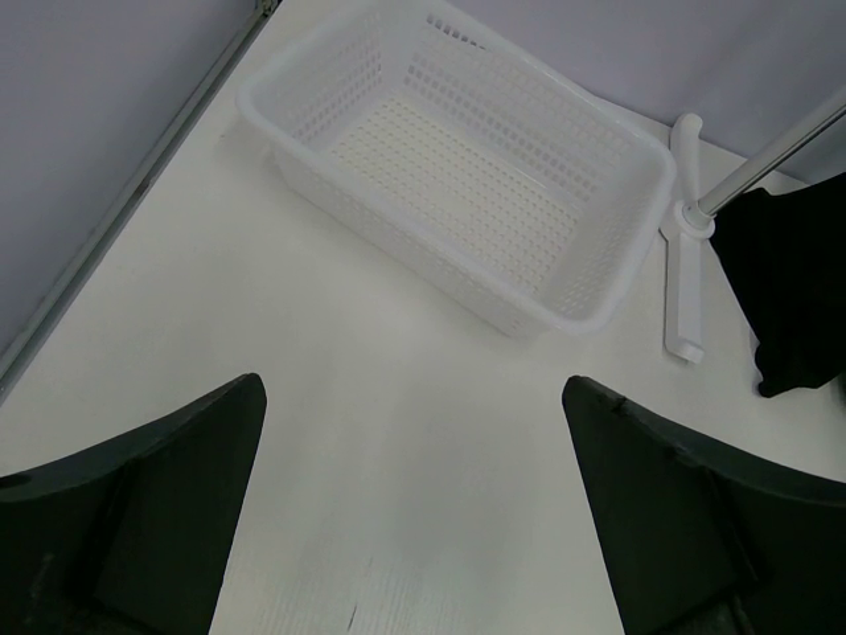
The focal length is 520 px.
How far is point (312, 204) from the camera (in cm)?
49.5
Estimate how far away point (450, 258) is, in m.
0.38
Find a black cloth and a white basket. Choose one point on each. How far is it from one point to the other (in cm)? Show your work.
Black cloth: pixel (780, 245), depth ~ 57.8 cm
White basket: pixel (451, 148), depth ~ 57.0 cm
Offset across the image ~ 38.9 cm
Depth offset = 57.8 - 57.0 = 0.8 cm
Straight-line distance = sqrt(offset across the image**2 + depth offset**2) = sqrt(38.9**2 + 0.8**2) = 38.9 cm
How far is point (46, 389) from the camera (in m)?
0.37
